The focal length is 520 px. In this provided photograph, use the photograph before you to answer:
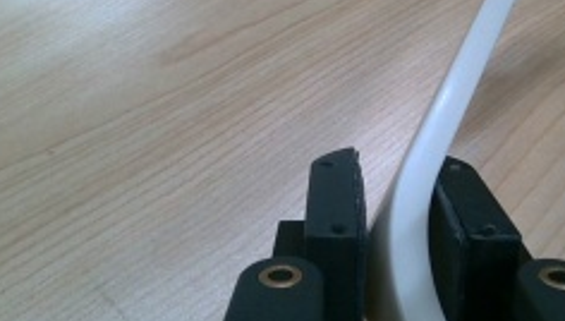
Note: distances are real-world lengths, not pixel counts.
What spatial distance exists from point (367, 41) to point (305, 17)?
0.99 inches

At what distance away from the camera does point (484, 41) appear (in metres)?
0.094

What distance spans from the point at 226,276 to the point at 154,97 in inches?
2.57

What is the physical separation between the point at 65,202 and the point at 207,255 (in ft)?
0.143

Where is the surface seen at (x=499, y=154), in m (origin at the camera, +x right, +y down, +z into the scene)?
(0.073, -0.002, 0.168)

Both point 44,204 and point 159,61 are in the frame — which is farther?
point 159,61

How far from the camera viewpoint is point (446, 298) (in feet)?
0.258

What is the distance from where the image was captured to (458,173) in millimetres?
90

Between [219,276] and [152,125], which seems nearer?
[219,276]

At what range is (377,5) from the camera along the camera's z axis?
20.0 cm

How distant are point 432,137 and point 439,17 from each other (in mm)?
127

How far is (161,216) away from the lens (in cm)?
15.4

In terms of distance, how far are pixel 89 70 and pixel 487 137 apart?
0.442ft

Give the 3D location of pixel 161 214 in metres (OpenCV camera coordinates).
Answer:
(-0.034, 0.015, 0.154)

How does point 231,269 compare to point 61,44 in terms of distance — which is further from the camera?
point 61,44

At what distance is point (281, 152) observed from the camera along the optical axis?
0.544ft

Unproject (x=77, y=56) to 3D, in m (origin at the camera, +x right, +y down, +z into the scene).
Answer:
(-0.067, -0.035, 0.182)

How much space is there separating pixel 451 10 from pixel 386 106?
2.26 inches

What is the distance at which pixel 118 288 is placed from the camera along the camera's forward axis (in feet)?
0.470

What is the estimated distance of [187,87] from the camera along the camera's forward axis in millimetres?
177

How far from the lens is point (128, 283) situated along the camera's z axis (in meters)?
0.144
